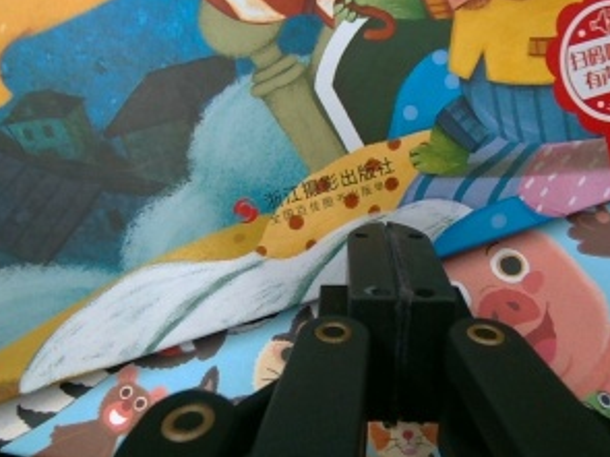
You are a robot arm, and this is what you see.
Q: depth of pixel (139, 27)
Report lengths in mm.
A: It's 108 mm away.
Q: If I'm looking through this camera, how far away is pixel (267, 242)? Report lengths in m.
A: 0.114 m.
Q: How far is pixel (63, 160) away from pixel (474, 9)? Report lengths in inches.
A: My estimate is 4.1 in.
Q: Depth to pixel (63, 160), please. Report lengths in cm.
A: Estimated at 10.5 cm.
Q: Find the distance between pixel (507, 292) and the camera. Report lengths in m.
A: Maybe 0.107 m.
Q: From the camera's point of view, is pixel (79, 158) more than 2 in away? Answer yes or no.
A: yes
